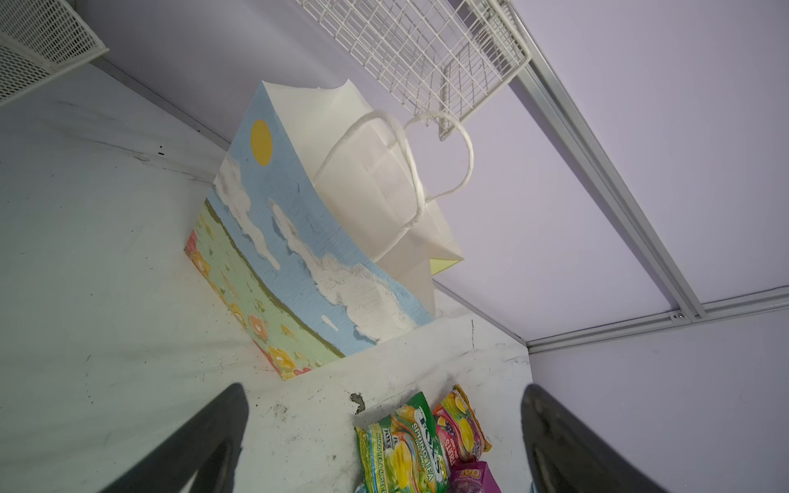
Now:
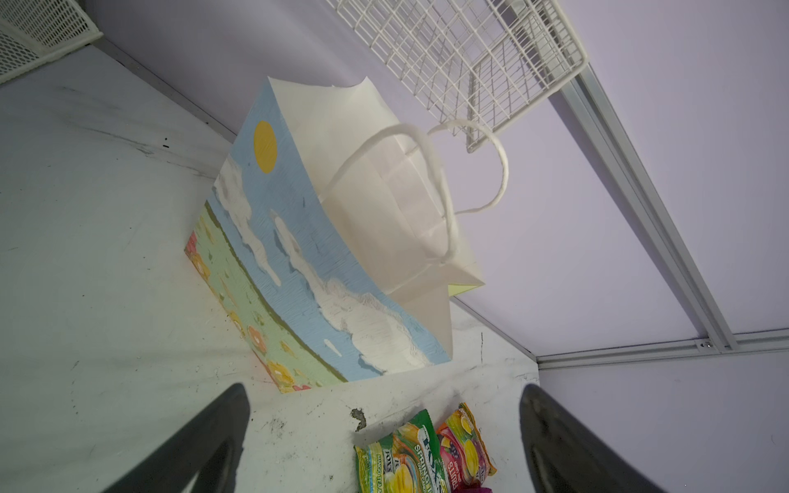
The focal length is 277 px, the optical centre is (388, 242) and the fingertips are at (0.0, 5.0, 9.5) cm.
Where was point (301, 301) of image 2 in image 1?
[298, 281]
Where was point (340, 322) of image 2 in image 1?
[335, 296]
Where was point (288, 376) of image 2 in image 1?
[289, 361]
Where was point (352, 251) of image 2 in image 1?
[342, 227]
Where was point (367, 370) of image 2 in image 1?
[362, 341]
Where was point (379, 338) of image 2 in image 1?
[371, 306]
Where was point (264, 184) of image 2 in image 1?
[261, 175]
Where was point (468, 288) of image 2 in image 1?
[449, 263]
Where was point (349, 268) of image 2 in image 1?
[341, 242]
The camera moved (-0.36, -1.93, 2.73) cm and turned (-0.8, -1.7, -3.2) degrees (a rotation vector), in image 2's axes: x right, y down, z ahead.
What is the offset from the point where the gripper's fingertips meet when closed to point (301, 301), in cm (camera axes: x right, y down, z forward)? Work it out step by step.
In image 1: (298, 281)
Lens distortion: small
With the camera's turn undone = (298, 281) rotated by (0.8, 1.7, 3.2) degrees = (305, 272)
Parallax in y = 272 - 301 = -29 px
Pixels from centre = 272 - 242 = 30 px
Depth = (focal length * move down - pixels from centre * move ahead) / parallax = (277 * (-1.93) - 30 * 2.73) / (-29) = (-534.61 - 81.9) / (-29) = -616.51 / (-29) = 21.3 cm
Right of the camera: about -6.7 cm
Down from the camera: about 4.2 cm
Offset = (right, down, depth) - fingertips = (-6.7, 4.2, 21.3) - (0.0, 5.0, 9.5) = (-6.7, -0.8, 11.8) cm
Between the fingers? no
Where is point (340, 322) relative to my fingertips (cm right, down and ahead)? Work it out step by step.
In image 1: (335, 296)
Lens distortion: small
With the camera's turn undone = (335, 296) rotated by (0.8, 1.7, 3.2) degrees = (341, 289)
Parallax in y = 289 - 322 = -33 px
Pixels from centre = 289 - 242 = 47 px
Depth = (focal length * move down - pixels from centre * move ahead) / parallax = (277 * (-1.93) - 47 * 2.73) / (-33) = (-534.61 - 128.31) / (-33) = -662.92 / (-33) = 20.1 cm
Right of the camera: about -3.4 cm
Down from the camera: about 5.4 cm
Offset = (right, down, depth) - fingertips = (-3.4, 5.4, 20.1) - (0.0, 5.0, 9.5) = (-3.4, 0.4, 10.6) cm
Between the fingers? no
